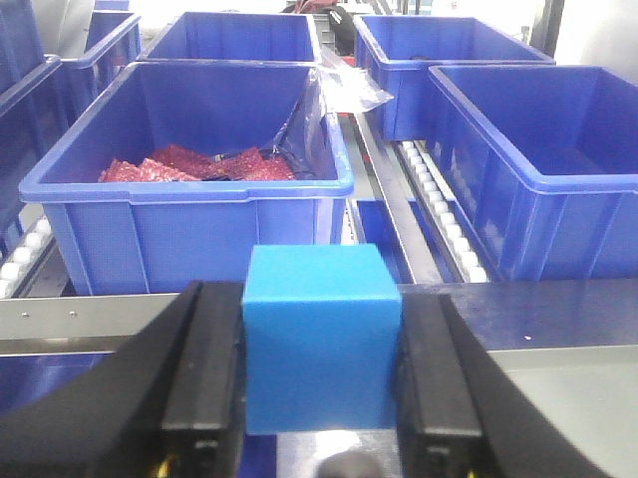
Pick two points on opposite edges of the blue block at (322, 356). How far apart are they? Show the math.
Real size ≈ 4.5 cm
Edge pixels: (320, 245), (324, 429)
Size in the image = sqrt((324 - 320)^2 + (429 - 245)^2) = 184 px
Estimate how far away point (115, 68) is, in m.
1.076
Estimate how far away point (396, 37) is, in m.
1.325
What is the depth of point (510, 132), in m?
0.988
